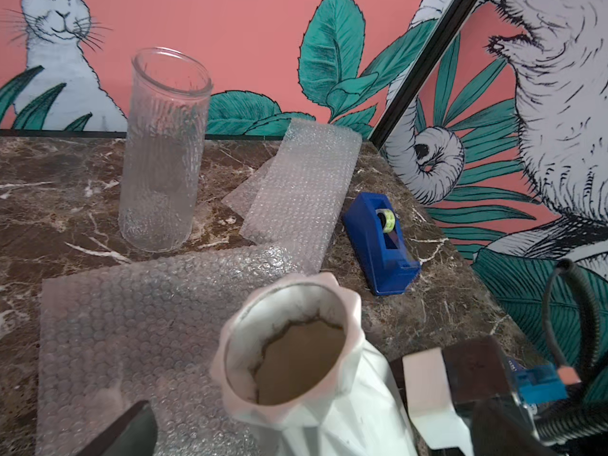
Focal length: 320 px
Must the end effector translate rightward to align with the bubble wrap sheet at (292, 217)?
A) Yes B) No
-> B) No
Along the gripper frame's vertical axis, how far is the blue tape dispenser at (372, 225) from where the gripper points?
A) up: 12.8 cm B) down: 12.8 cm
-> B) down: 12.8 cm
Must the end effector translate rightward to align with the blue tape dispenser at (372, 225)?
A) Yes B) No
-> A) Yes
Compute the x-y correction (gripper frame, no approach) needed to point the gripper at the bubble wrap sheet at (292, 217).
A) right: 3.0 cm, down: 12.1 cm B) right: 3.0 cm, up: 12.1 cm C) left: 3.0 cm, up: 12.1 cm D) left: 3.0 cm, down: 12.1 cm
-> D) left: 3.0 cm, down: 12.1 cm
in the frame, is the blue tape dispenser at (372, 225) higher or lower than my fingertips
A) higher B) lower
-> A) higher
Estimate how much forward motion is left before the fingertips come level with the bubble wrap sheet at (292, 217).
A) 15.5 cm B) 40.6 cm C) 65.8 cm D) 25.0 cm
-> B) 40.6 cm
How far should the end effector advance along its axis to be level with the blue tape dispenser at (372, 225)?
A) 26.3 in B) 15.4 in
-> B) 15.4 in
